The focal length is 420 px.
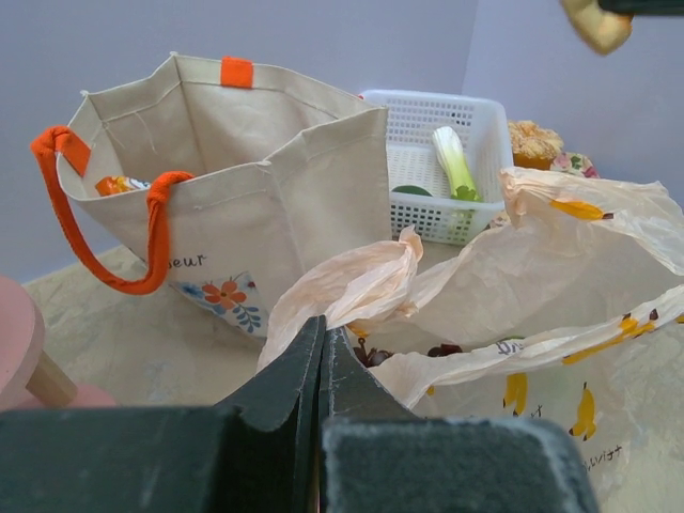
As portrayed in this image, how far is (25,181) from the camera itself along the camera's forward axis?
20.41 inches

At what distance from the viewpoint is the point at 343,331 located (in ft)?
0.420

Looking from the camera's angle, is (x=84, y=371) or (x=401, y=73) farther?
(x=401, y=73)

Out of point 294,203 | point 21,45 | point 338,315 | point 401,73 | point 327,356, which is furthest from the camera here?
point 401,73

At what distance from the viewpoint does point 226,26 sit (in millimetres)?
566

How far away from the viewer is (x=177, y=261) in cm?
35.9

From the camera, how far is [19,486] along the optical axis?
30mm

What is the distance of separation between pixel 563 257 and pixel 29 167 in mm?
605

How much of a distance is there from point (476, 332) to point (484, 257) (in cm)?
7.9

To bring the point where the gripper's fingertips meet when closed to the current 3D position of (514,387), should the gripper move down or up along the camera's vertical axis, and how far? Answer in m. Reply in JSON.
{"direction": "down", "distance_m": 0.072}

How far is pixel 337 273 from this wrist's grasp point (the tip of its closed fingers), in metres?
0.025

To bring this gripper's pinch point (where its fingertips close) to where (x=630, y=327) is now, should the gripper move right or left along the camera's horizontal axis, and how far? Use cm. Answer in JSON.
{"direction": "right", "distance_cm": 15.2}

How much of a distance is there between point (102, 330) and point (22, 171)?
222 millimetres

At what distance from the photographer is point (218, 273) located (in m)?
0.372

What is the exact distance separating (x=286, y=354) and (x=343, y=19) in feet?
2.289

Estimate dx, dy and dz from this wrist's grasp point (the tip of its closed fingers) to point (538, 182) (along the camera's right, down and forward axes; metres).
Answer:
(0.128, -0.074, 0.115)

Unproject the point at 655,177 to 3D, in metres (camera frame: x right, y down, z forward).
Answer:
(0.522, -0.139, 0.700)

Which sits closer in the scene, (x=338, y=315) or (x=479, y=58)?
(x=338, y=315)

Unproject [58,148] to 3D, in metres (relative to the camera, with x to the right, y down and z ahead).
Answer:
(-0.256, -0.098, 0.362)

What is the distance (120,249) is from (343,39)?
491 millimetres

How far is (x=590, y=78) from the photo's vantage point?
0.718m

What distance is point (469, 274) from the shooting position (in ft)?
1.109

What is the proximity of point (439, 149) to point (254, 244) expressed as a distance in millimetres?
493

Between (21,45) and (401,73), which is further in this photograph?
(401,73)

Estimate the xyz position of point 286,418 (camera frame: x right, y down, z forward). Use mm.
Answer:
(-10, 25, 65)

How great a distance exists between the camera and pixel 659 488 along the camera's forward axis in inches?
15.08

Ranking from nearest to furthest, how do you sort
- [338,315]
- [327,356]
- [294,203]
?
[327,356], [338,315], [294,203]
